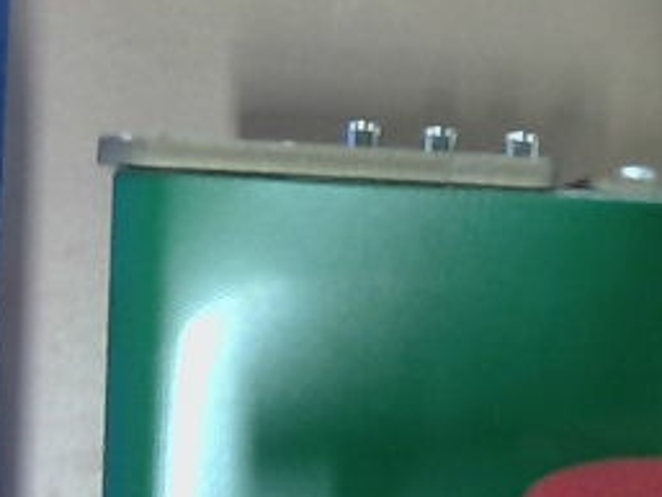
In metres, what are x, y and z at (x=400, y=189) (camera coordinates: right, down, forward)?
(0.012, -0.010, 0.211)

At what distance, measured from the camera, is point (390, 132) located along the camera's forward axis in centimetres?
28.0

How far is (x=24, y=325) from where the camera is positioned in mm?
290

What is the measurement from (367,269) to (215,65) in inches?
3.55

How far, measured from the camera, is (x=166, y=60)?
284 millimetres

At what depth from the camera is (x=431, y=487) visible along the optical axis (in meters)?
0.214

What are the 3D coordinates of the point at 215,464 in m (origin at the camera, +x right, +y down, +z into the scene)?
(-0.021, 0.039, 0.217)

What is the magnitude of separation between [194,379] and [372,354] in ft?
0.105

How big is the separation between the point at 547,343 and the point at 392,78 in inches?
3.62

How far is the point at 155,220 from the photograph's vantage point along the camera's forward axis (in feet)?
0.704

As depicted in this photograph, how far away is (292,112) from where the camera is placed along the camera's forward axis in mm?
282

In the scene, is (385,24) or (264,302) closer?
(264,302)

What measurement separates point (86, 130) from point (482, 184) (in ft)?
0.375

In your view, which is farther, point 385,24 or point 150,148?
point 385,24

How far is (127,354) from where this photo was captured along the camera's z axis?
0.716 feet

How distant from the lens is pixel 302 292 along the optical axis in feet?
0.702

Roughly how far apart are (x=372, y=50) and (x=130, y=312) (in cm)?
9.6

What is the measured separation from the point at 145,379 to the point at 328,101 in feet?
0.299

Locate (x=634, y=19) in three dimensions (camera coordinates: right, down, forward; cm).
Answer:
(7.0, -5.3, 27.3)

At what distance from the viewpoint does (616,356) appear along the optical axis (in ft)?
0.687
